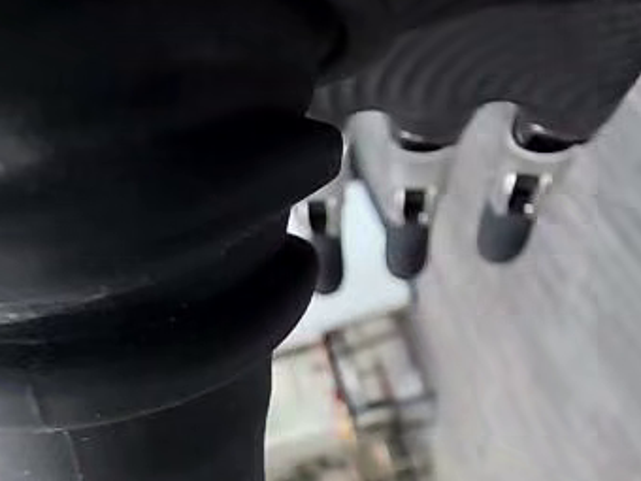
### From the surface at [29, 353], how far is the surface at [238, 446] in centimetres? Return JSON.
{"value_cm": 3.0}

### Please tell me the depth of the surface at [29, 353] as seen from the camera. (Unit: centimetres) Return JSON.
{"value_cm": 5.6}

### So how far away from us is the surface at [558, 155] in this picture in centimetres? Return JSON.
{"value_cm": 13.6}

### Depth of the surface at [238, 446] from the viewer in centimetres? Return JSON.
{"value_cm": 7.4}

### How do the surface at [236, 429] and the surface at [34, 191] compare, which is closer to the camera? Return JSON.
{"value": "surface at [34, 191]"}

